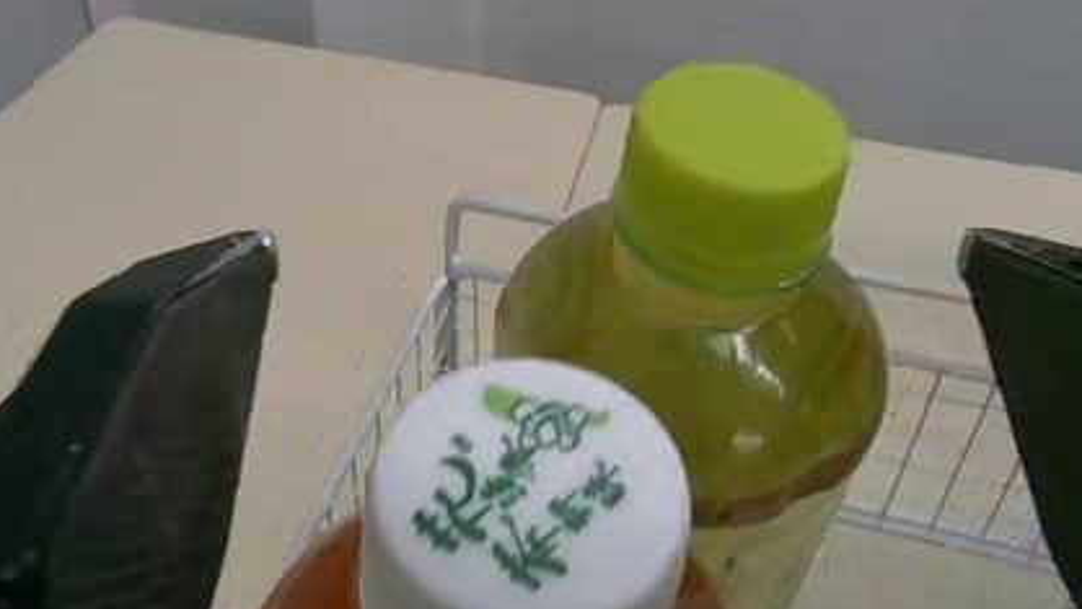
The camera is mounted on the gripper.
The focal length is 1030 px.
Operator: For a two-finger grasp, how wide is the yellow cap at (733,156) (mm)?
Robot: Close to 28 millimetres.
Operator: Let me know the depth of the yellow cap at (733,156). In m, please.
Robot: The yellow cap at (733,156) sits about 0.128 metres away.
